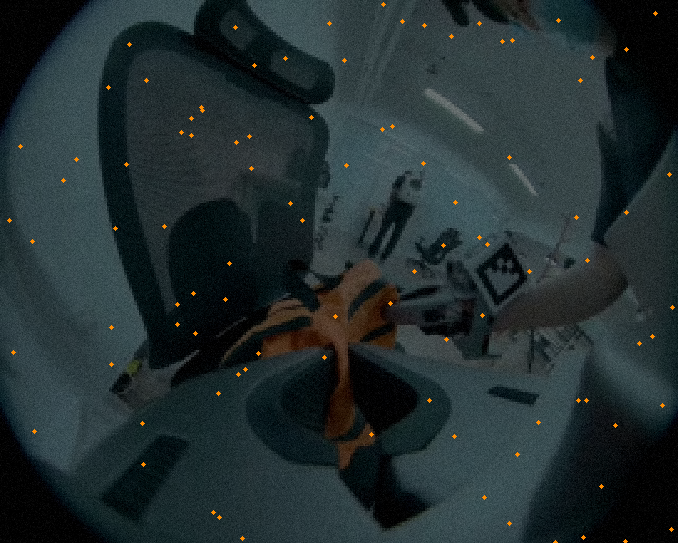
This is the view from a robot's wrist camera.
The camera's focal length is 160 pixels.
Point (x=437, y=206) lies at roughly 136 inches from the camera.
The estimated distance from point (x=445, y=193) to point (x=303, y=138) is 168 inches.
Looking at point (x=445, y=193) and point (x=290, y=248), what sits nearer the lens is point (x=290, y=248).
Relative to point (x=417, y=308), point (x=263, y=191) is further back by 4 inches.
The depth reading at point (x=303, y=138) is 14 inches.
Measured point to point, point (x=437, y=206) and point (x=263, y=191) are 169 inches apart.
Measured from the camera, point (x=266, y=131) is 10 inches away.
